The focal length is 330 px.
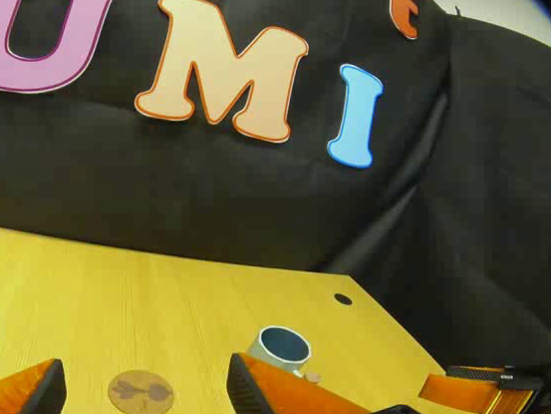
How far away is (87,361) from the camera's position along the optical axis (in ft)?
0.923

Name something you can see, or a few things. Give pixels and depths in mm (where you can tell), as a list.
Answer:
- wooden desktop (71, 311): 346 mm
- round brown coaster (140, 393): 276 mm
- grey-blue cup (281, 350)

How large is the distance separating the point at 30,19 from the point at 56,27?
55 mm

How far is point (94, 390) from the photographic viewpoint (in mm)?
247

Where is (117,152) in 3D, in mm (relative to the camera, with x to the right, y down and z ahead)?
(-284, -121, 526)

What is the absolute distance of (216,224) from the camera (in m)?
0.677

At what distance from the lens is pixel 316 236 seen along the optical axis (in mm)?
808

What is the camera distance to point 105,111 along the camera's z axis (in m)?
0.488

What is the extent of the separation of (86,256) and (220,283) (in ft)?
0.889

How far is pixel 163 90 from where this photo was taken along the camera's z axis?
51.7 cm

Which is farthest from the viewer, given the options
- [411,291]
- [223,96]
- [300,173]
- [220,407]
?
[411,291]

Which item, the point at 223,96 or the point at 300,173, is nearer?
the point at 223,96

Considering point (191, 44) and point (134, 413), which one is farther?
point (191, 44)

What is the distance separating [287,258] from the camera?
2.623 ft

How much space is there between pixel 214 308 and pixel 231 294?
0.240 ft

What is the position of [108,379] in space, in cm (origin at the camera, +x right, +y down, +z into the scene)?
(-17.0, 22.4, 27.2)

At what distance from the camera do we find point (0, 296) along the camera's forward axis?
29.5cm

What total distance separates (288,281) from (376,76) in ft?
1.957
